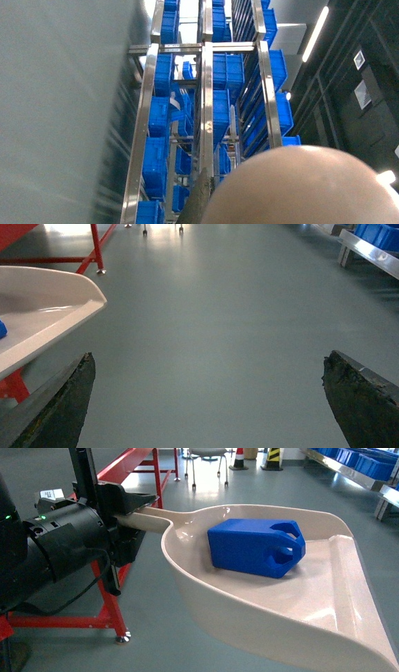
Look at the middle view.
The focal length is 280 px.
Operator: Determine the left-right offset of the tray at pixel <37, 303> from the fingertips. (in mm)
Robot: left by 169 mm
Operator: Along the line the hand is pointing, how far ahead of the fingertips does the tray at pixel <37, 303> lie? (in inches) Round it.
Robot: 7 in
